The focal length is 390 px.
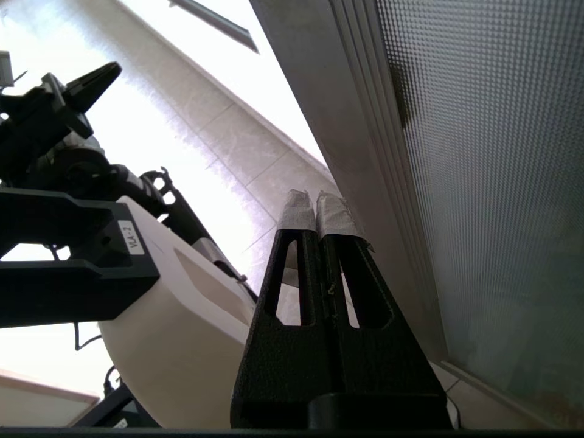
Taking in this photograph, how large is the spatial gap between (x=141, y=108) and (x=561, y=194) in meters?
2.938

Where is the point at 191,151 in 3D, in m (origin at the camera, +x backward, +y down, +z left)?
(-2.320, -0.402, 0.597)

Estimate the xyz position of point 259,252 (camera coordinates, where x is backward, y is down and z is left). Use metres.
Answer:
(-1.708, 0.143, 0.142)

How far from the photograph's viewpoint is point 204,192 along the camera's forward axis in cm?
207.7

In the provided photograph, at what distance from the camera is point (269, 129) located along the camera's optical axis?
2.069 m

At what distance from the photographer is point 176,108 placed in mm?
2637

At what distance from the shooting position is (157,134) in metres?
2.570

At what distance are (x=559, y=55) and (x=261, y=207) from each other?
1.630m

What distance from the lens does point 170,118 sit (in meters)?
2.599

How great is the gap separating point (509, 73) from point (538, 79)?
1.9cm

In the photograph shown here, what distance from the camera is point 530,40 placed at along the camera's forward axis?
0.253 m

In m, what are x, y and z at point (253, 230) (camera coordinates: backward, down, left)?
(-1.799, 0.051, 0.175)

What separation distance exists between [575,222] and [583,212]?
17 mm

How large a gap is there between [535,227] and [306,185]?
1424 millimetres

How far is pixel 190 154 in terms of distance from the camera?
2.312 m

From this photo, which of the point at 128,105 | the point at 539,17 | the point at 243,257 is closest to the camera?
the point at 539,17

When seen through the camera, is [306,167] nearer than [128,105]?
Yes

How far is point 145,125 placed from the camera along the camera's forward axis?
270.2 cm

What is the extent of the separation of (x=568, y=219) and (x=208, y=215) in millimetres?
1743

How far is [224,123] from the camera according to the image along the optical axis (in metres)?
2.319

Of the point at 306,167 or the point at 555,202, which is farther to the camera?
the point at 306,167

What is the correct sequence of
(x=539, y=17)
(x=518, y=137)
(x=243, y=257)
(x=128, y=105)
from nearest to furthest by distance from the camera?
(x=539, y=17) → (x=518, y=137) → (x=243, y=257) → (x=128, y=105)
